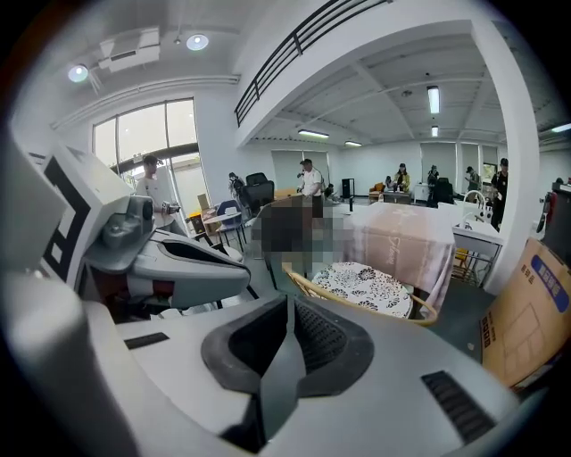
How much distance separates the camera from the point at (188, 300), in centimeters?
7.6 cm
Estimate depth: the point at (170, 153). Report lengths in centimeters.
292.8 cm
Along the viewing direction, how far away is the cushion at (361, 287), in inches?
20.6 in
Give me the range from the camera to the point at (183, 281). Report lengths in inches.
2.8 in
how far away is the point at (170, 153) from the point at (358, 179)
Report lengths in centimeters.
718.4 cm
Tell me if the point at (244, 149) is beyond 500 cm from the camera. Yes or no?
no
